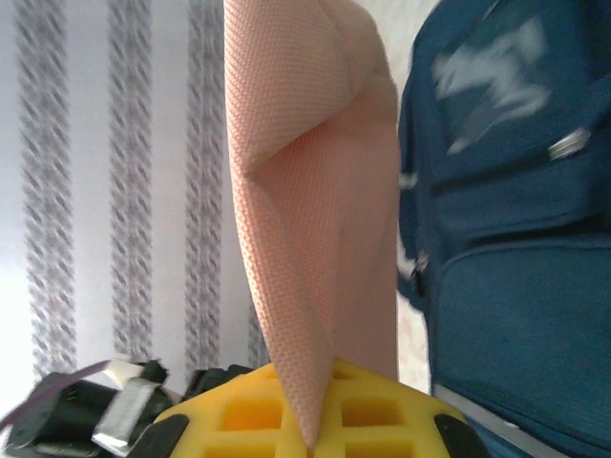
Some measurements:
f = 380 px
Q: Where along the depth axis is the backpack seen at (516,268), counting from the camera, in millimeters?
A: Roughly 220 millimeters
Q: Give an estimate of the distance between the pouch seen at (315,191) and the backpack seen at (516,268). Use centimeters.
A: Roughly 18.5 centimeters
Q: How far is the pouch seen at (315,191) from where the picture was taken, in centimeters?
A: Roughly 8.5 centimeters
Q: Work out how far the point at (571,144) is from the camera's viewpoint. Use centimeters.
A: Roughly 19.8 centimeters
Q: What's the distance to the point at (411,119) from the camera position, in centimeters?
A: Roughly 32.8 centimeters
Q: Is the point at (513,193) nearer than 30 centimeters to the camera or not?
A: Yep
